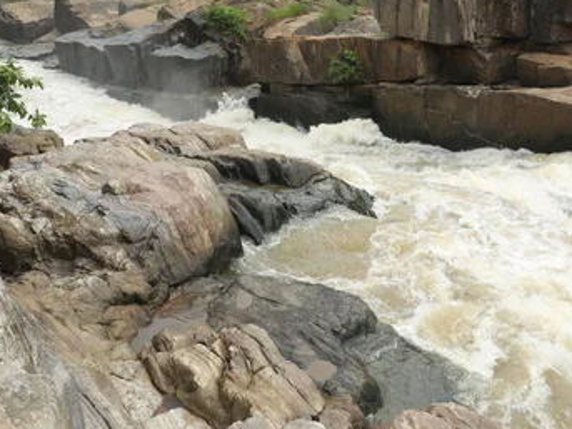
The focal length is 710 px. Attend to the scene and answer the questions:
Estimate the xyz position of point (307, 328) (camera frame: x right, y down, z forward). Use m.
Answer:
(0.25, 1.34, 8.50)

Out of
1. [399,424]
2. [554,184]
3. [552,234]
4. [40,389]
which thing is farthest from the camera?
[554,184]

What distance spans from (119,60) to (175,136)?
393 inches

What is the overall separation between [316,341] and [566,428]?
9.03 ft

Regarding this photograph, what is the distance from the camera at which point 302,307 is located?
8896 mm

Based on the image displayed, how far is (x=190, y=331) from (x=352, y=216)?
195 inches

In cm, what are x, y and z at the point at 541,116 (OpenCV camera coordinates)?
(531, -205, 1488)

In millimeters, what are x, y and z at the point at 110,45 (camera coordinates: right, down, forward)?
(-5545, -5333, 22349)

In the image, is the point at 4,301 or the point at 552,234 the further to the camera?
the point at 552,234

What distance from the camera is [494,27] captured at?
1619cm

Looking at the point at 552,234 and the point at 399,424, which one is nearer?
the point at 399,424

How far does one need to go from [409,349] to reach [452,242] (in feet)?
9.42

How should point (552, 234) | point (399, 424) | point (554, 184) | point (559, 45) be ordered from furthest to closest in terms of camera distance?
point (559, 45)
point (554, 184)
point (552, 234)
point (399, 424)

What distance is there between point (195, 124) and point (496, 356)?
8.21 metres

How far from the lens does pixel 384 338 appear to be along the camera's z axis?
28.5 feet

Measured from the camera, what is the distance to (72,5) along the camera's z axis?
2871cm

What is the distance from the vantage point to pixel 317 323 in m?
8.60

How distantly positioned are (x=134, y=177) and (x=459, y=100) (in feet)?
28.0

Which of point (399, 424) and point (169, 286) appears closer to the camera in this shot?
point (399, 424)

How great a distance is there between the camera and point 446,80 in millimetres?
16881

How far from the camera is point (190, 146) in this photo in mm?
13303

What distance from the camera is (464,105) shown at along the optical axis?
628 inches

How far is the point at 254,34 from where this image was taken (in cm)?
2047
